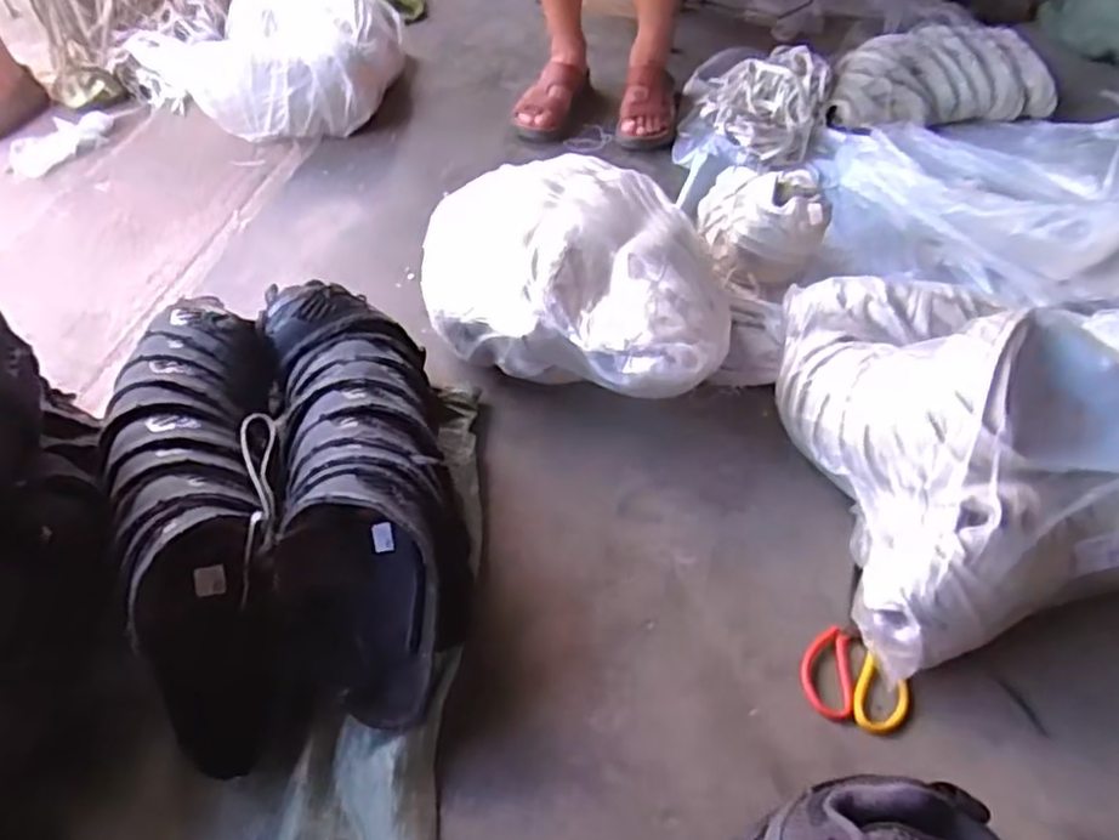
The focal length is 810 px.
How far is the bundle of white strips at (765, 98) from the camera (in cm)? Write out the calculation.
Edges: (698, 105), (826, 105)
Real size ≈ 24.0 cm
Size in pixels = 826 − 698 = 128 px
Depth = focal length × real size ÷ size in pixels = 810 × 24.0 ÷ 128 = 151.9 cm
